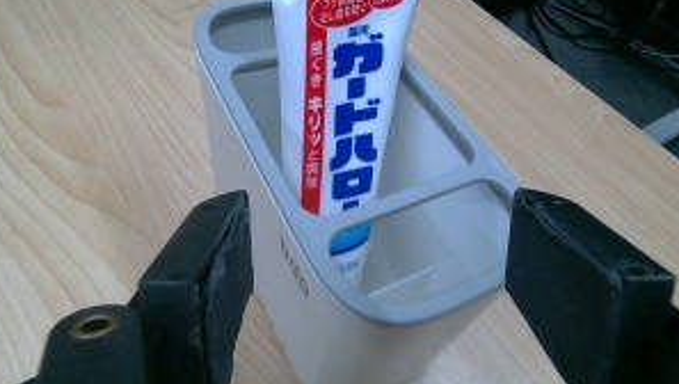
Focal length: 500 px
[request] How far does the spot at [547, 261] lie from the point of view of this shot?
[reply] Estimated at 0.084 m.
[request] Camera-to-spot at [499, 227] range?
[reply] Approximately 0.171 m.
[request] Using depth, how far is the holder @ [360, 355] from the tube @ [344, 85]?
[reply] My estimate is 0.086 m.
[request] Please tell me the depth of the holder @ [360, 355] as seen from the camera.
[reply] It's 0.157 m away.
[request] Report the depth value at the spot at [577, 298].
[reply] That's 0.076 m.
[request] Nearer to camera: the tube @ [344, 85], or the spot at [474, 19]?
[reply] Going with the tube @ [344, 85].
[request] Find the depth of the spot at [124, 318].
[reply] Somewhere near 0.065 m.
